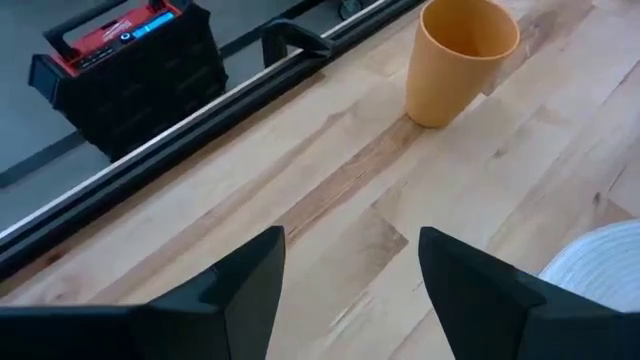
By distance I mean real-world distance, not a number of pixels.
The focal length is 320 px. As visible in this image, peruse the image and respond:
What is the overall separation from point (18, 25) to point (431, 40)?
2.088 meters

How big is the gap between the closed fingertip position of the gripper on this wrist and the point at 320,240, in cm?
16.9

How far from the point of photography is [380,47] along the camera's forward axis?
1.259 feet

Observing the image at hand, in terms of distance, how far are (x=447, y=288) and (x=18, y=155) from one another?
1610 mm

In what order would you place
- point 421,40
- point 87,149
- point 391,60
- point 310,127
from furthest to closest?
1. point 87,149
2. point 391,60
3. point 310,127
4. point 421,40

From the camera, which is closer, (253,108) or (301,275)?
(301,275)

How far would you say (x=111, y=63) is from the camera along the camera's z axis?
92.2cm

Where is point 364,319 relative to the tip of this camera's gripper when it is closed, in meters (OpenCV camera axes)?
(0.022, 0.086, 0.139)

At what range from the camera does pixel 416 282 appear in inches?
10.33

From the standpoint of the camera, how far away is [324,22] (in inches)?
61.96

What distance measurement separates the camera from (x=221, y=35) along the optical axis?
1.516 m

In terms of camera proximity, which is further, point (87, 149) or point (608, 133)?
point (87, 149)

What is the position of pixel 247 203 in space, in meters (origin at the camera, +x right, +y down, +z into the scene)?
(-0.067, 0.018, 0.289)

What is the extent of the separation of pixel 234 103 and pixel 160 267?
16.6 centimetres

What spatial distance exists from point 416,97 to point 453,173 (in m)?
0.081

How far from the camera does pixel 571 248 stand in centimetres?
27.6

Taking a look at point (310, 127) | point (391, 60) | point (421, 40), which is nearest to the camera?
point (421, 40)

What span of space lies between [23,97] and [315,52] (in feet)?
5.190

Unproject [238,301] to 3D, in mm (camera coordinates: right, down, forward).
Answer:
(-17, 24, 64)

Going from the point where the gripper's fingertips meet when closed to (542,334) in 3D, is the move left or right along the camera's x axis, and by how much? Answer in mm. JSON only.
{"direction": "right", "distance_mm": 27}

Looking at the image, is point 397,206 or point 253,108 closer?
point 397,206

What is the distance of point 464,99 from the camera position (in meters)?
0.283

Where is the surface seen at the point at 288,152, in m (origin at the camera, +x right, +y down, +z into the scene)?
(-0.033, -0.030, 0.315)

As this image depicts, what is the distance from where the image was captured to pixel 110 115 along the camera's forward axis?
1.010 metres

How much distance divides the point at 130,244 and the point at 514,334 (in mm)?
288

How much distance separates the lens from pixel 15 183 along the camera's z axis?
113.7cm

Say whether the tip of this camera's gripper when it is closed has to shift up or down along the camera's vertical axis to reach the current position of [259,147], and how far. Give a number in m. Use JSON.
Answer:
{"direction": "up", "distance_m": 0.054}
